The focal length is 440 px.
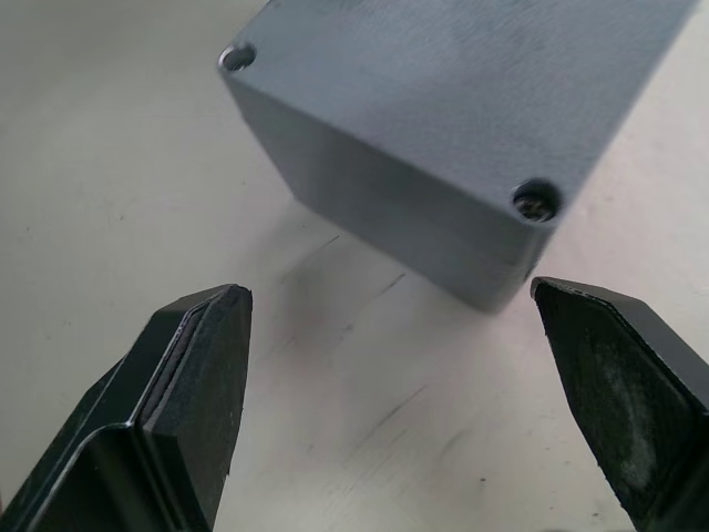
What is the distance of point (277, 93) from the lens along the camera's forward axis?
0.084m

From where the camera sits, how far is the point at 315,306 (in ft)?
0.430

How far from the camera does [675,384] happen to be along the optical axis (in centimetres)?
6.1

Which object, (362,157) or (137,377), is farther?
(362,157)

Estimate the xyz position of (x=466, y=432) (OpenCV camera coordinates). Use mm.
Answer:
(29, 44, 113)

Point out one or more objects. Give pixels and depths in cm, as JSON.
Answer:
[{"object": "lid", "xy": [476, 78], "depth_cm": 8.0}]

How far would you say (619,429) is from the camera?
0.071m

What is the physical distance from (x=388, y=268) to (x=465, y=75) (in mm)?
64

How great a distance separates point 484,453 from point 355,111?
8.8 centimetres

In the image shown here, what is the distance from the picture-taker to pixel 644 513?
65 millimetres

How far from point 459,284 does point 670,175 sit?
0.243 feet

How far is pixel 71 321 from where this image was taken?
14.0 cm

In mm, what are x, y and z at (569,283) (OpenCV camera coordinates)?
(45, 4, 92)

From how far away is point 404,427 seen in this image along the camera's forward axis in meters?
0.117

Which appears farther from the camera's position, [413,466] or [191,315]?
[413,466]

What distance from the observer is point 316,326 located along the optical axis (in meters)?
0.129

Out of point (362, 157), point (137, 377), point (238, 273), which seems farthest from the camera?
point (238, 273)

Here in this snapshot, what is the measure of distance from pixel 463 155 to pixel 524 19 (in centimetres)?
3.1
